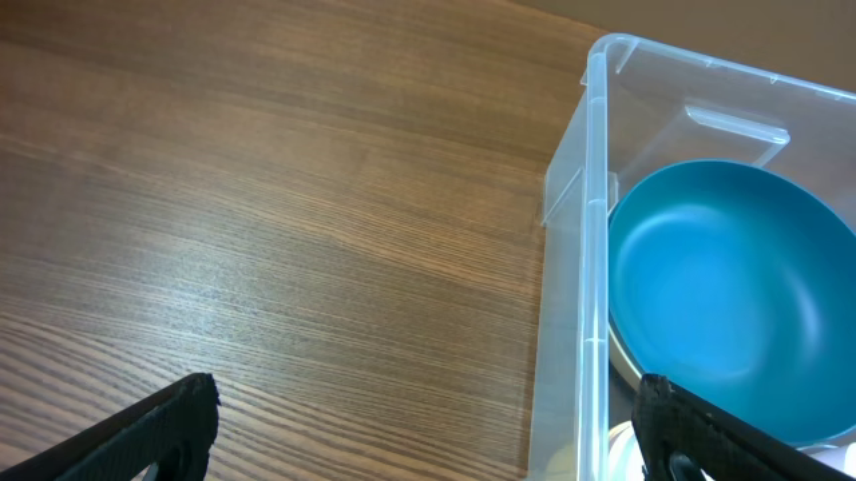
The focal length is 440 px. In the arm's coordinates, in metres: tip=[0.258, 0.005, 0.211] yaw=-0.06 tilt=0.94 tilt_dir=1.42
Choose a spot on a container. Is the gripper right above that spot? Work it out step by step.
Container: at (678, 106)
Where the gripper would land: (381, 442)
Error right in the image ~ 0.214 m
Error up in the image ~ 0.240 m
Image right, in the arm's axes = (cos(yaw), sin(yaw)) = (cos(-0.06), sin(-0.06)) = (0.998, -0.060)
Image up, in the arm's axes = (-sin(yaw), cos(yaw)) = (0.060, 0.998)
Move = error right * image right + error up * image up = 0.214 * (0.998, -0.060) + 0.240 * (0.060, 0.998) = (0.228, 0.227) m
Goal = tip + move = (0.258, 0.005) + (0.228, 0.227) = (0.486, 0.232) m
Distance to move = sqrt(0.228**2 + 0.227**2) = 0.322 m
Lined up (within 0.02 m)? 0.322 >= 0.02, so no
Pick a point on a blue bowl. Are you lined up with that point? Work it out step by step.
Blue bowl: at (732, 249)
Where the gripper would land: (381, 442)
Error right in the image ~ 0.274 m
Error up in the image ~ 0.146 m
Image right, in the arm's axes = (cos(yaw), sin(yaw)) = (cos(-0.06), sin(-0.06)) = (0.998, -0.060)
Image up, in the arm's axes = (-sin(yaw), cos(yaw)) = (0.060, 0.998)
Move = error right * image right + error up * image up = 0.274 * (0.998, -0.060) + 0.146 * (0.060, 0.998) = (0.282, 0.129) m
Goal = tip + move = (0.258, 0.005) + (0.282, 0.129) = (0.540, 0.134) m
Distance to move = sqrt(0.282**2 + 0.129**2) = 0.310 m
Lined up (within 0.02 m)? 0.310 >= 0.02, so no
